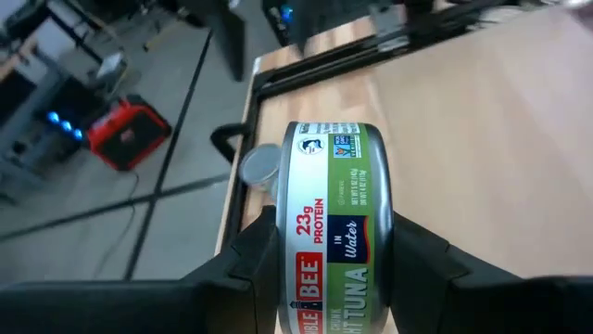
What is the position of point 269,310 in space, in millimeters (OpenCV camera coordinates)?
(-7, 34, 73)

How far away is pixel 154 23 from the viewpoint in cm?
438.6

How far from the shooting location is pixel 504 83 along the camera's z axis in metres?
0.287

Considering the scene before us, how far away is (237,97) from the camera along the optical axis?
2378 mm

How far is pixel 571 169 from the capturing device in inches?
8.74

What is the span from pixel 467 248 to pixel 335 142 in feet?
0.590

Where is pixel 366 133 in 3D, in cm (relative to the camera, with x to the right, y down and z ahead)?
(2.2, -1.2, 10.1)

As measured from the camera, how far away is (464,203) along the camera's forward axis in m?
0.239

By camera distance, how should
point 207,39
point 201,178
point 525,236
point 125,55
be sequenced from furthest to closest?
point 125,55
point 207,39
point 201,178
point 525,236

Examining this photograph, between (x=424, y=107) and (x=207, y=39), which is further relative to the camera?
(x=207, y=39)

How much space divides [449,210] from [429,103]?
0.124m

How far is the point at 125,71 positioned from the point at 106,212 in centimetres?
224.5

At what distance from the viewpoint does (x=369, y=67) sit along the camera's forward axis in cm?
61.3

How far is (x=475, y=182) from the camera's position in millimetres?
246

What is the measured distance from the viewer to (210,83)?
8.805ft

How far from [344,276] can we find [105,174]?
2942 mm

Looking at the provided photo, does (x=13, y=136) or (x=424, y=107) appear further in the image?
(x=13, y=136)

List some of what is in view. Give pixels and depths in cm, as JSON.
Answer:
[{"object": "blue-grey-lidded tin", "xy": [335, 232], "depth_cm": 8.4}]
